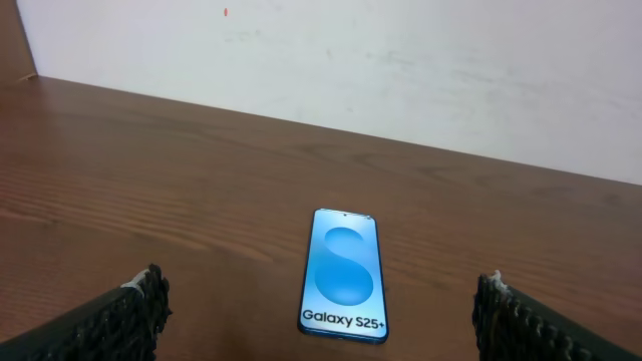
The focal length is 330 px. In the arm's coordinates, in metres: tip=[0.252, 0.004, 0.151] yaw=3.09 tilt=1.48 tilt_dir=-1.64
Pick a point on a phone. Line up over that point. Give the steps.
Phone: at (344, 275)
Going straight down, the gripper lands: below the picture
Offset right in the picture ~ 0.045 m
Offset up in the picture ~ 0.153 m
Picture right, in the arm's axes = (cos(yaw), sin(yaw)) = (cos(3.09), sin(3.09)) = (-0.999, 0.052)
Picture up, in the arm's axes = (-sin(yaw), cos(yaw)) = (-0.052, -0.999)
Move = offset right * picture right + offset up * picture up = 0.045 * (-0.999, 0.052) + 0.153 * (-0.052, -0.999) = (-0.053, -0.151) m
New position = tip + move = (0.252, 0.004) + (-0.053, -0.151) = (0.199, -0.147) m
Distance to move = sqrt((-0.053)**2 + (-0.151)**2) = 0.160 m
Lined up already (within 0.02 m)? 0.160 >= 0.02, so no
